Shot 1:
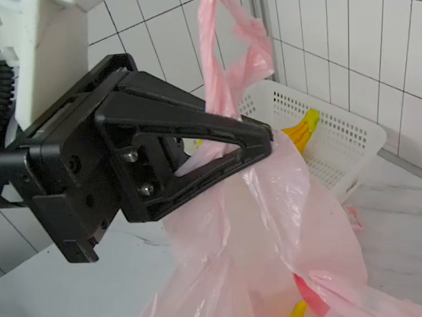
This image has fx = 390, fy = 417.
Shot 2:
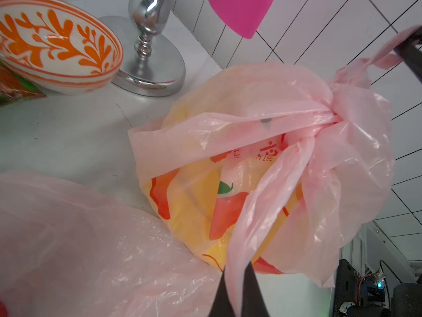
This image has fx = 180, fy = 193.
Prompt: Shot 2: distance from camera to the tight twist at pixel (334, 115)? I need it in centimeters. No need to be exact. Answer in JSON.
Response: {"estimate_cm": 10}

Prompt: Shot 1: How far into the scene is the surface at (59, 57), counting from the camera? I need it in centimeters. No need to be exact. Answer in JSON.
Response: {"estimate_cm": 20}

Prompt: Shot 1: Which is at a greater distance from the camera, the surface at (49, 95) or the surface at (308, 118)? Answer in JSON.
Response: {"estimate": "surface at (308, 118)"}

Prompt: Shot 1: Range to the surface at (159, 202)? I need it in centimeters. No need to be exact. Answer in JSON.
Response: {"estimate_cm": 22}

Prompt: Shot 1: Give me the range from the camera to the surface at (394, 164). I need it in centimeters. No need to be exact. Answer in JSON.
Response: {"estimate_cm": 74}

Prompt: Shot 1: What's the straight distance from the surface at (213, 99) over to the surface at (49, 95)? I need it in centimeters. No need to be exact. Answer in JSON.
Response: {"estimate_cm": 7}

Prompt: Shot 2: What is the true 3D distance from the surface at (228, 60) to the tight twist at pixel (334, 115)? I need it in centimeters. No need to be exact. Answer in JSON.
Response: {"estimate_cm": 45}

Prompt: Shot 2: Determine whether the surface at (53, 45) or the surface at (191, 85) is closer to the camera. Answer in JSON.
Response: {"estimate": "surface at (53, 45)"}

